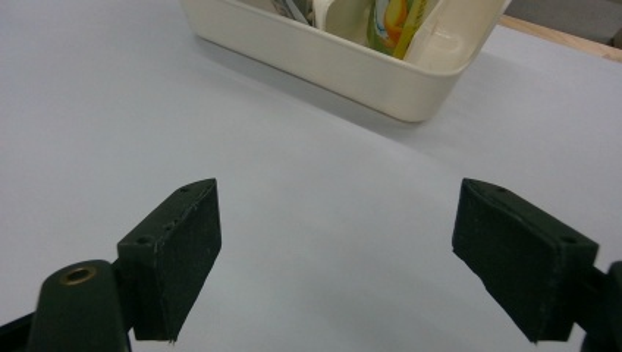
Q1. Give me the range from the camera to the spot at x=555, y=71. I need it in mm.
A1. Maybe 272 mm.

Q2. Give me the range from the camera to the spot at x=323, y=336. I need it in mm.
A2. Maybe 144 mm.

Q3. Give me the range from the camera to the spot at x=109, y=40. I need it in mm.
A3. Maybe 260 mm.

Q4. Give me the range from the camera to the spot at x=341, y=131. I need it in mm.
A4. Maybe 217 mm.

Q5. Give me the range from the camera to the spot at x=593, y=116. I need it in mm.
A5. Maybe 241 mm.

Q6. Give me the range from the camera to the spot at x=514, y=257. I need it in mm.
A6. Maybe 74 mm.

